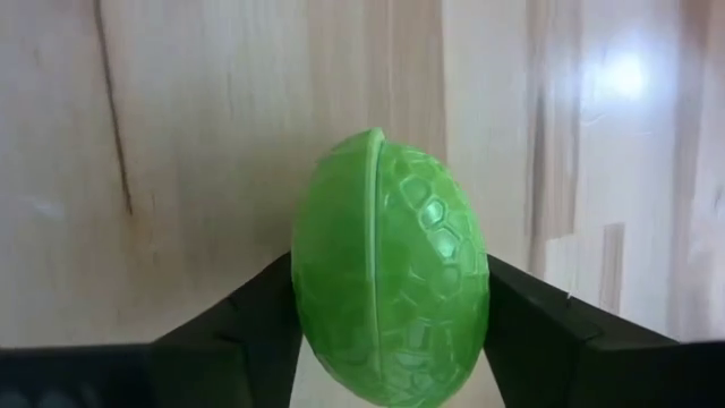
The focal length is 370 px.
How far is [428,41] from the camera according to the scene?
117 millimetres

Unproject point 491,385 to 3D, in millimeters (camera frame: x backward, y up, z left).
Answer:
(-152, -75, -54)

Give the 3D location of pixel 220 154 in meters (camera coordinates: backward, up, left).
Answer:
(-0.103, 0.014, 0.039)

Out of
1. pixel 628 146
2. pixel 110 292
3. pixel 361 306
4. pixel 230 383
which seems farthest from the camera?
pixel 628 146

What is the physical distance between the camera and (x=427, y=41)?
0.12 meters

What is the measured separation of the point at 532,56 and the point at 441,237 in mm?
92

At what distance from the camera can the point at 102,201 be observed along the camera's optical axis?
0.314 feet

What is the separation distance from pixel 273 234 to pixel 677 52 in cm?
17.8

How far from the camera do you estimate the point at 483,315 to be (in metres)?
0.08

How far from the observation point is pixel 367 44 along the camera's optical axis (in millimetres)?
111

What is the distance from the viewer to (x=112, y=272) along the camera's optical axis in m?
0.10

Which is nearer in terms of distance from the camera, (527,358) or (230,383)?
(230,383)

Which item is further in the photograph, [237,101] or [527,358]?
[237,101]

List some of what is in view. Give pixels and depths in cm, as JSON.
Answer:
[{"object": "green bumpy toy fruit", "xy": [390, 300], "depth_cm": 7.3}]

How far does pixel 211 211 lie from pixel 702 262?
226 millimetres

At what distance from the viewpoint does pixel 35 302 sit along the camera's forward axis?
95 mm

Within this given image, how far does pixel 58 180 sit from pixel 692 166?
0.787 ft

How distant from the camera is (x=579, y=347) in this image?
61mm
